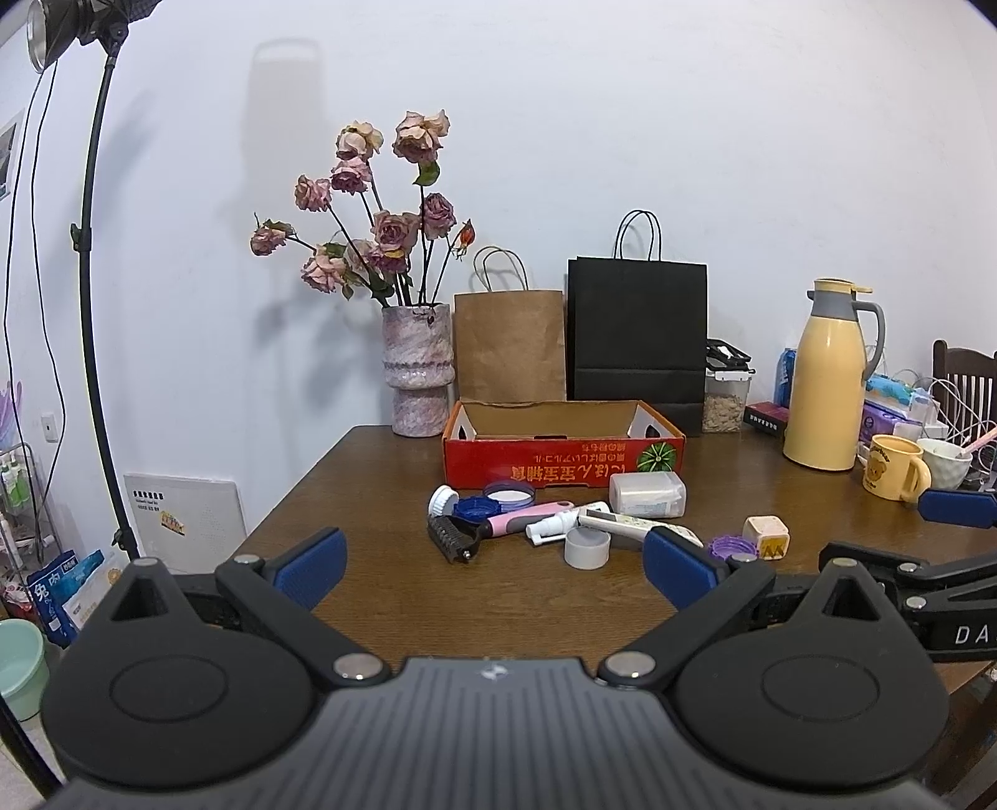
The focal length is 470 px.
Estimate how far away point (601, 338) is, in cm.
81.8
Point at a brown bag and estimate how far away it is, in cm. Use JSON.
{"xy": [506, 336], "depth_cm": 86.8}
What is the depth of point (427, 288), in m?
0.909
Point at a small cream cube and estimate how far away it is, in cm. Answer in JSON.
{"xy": [770, 535], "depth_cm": 41.0}
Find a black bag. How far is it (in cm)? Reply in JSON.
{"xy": [635, 316], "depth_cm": 80.8}
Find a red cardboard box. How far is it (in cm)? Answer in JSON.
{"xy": [538, 442], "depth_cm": 60.7}
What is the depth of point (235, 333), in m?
0.931
